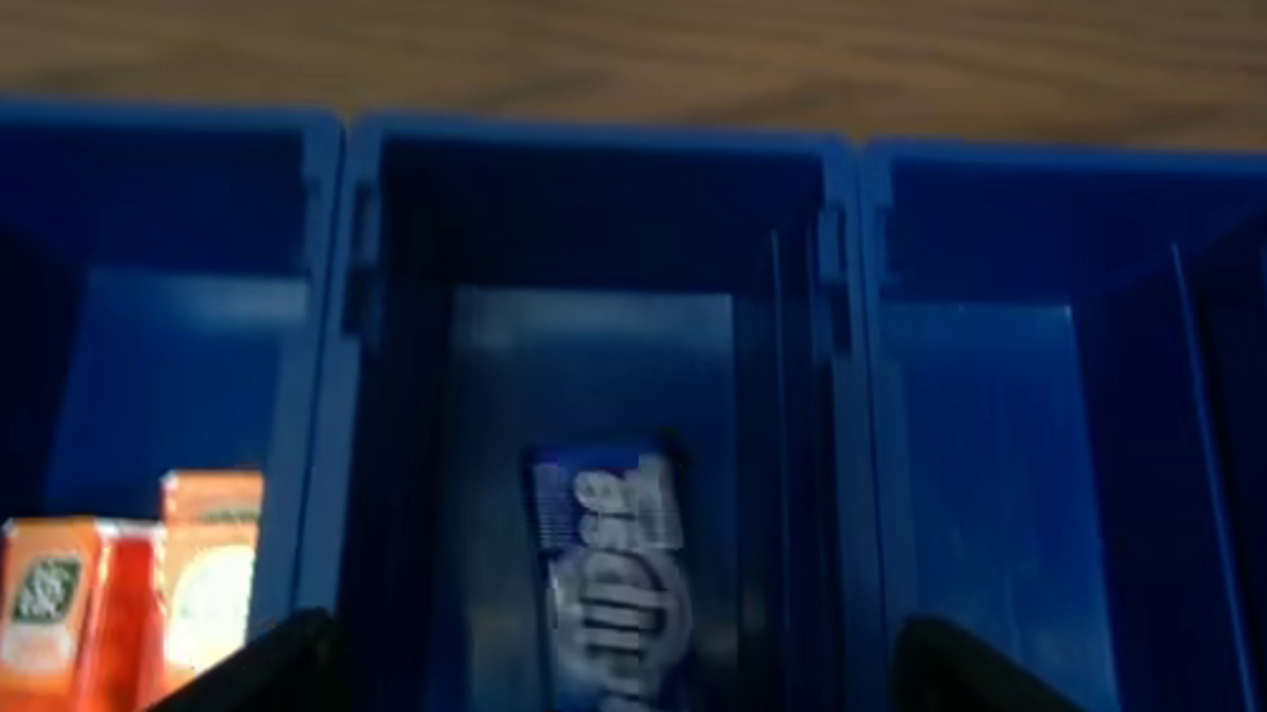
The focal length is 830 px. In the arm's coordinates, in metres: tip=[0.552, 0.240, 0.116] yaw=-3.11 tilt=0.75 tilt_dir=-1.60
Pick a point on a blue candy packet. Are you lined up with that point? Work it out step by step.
Blue candy packet: pixel (617, 597)
Spot straight below the gripper: (613, 599)
Error right in the picture ≈ 0.001 m
Error up in the picture ≈ 0.000 m
Picture right, in the arm's axes = (cos(yaw), sin(yaw)) = (cos(-3.11), sin(-3.11)) = (-1.000, -0.032)
Picture up, in the arm's axes = (-sin(yaw), cos(yaw)) = (0.032, -1.000)
Move = error right × picture right + error up × picture up = 0.001 × (-1.000, -0.032) + 0.000 × (0.032, -1.000) = (-0.001, 0.000) m
New position = tip + move = (0.552, 0.240) + (-0.001, 0.000) = (0.551, 0.240) m
Distance to move = √((-0.001)² + 0.000²) = 0.001 m
Lined up (within 0.02 m)? 0.001 < 0.02, so yes
